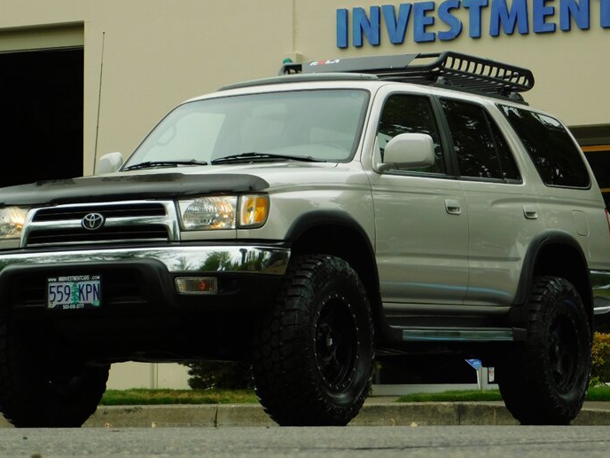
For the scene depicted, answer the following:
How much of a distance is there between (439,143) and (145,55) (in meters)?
10.6

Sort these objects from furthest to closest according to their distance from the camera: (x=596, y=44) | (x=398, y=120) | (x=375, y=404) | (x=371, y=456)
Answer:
(x=596, y=44)
(x=375, y=404)
(x=398, y=120)
(x=371, y=456)

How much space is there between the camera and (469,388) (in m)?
17.5

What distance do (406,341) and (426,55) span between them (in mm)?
2278

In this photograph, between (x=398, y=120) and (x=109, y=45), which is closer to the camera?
(x=398, y=120)

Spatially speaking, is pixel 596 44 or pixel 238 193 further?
pixel 596 44

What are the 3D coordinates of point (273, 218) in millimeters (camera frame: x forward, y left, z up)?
(7288, 156, 50)

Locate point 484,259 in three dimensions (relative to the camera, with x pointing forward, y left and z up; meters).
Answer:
(8.93, -1.09, -0.19)

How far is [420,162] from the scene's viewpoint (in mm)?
8050

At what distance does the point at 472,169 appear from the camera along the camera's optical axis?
9.15 metres

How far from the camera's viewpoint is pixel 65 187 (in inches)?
303

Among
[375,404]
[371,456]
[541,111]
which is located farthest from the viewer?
[375,404]

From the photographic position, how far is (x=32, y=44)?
66.1 ft

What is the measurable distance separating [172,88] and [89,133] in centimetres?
129

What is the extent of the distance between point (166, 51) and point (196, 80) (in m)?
0.62

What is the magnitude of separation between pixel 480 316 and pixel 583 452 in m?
3.80

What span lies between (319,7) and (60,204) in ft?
35.9

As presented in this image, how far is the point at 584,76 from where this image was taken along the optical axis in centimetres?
1694

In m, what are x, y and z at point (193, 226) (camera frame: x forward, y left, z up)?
(7.28, 0.55, 0.01)

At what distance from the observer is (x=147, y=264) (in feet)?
23.4

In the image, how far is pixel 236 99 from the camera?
9086 millimetres

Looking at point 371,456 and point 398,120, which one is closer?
point 371,456

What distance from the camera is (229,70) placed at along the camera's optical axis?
18.6m
